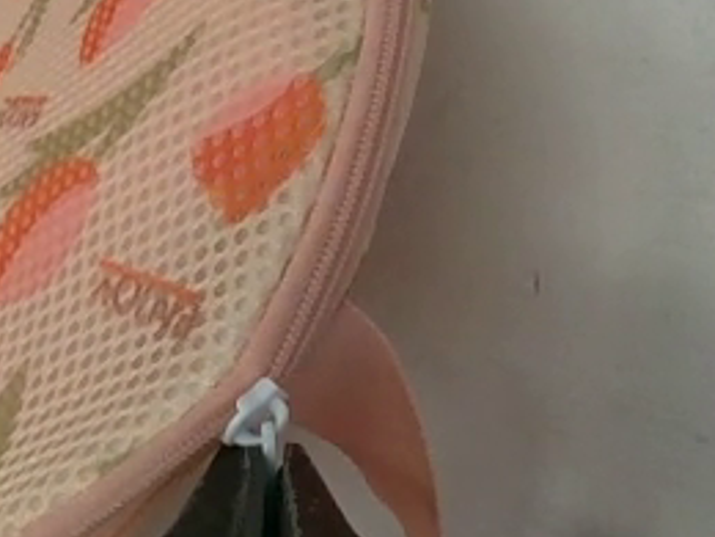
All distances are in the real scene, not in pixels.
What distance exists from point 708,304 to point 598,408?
0.088ft

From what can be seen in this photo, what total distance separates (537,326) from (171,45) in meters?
0.090

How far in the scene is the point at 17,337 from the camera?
0.152 m

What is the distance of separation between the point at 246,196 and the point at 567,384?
89 millimetres

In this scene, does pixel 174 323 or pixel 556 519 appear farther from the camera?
pixel 556 519

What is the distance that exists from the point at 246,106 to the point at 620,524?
0.342 ft

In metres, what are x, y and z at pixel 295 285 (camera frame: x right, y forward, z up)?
(-0.008, 0.133, -0.002)

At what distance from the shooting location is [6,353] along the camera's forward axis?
153mm

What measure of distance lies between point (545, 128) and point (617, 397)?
0.053 m

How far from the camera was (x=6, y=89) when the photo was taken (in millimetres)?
191

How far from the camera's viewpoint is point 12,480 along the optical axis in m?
0.141

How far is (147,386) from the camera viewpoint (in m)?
0.137

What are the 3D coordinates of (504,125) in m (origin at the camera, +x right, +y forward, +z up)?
(0.028, 0.215, 0.028)

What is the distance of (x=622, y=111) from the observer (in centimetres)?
20.3

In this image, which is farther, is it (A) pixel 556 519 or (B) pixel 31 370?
(A) pixel 556 519

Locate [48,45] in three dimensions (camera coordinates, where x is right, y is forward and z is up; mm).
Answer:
(-54, 188, 39)

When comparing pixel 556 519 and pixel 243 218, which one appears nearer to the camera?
pixel 243 218

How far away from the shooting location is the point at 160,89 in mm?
155

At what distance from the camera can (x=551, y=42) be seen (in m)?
0.212

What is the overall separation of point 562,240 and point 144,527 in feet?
0.334

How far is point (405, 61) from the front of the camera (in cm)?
13.8
